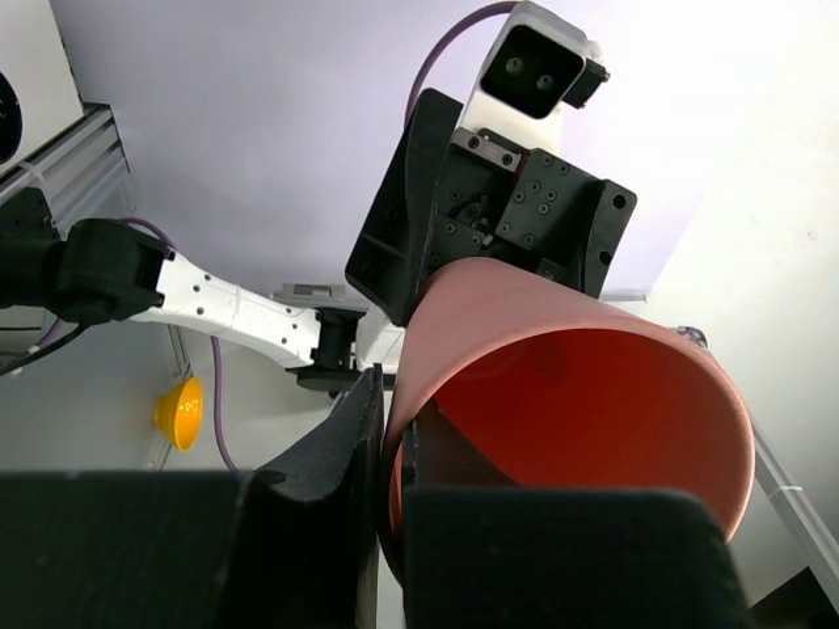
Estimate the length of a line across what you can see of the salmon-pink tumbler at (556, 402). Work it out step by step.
Actual size ≈ 7.5 cm
Endpoints: (388, 422), (732, 383)
Size in pixels = √((732 - 388)² + (422 - 383)²) = 346 px
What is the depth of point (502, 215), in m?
0.262
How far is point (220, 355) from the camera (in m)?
1.065
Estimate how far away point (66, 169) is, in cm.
56.7
